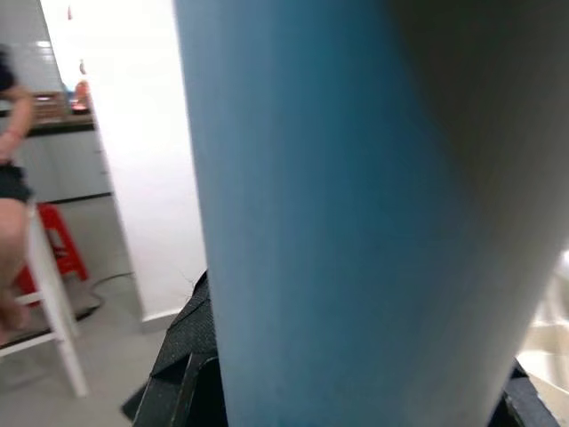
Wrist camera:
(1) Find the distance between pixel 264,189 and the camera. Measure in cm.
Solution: 5.0 cm
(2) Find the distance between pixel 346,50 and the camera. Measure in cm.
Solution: 4.3 cm
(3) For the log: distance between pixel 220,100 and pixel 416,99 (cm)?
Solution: 2.6 cm
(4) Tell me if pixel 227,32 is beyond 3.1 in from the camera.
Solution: No
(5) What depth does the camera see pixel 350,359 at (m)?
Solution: 0.056 m
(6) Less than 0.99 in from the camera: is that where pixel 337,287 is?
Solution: No
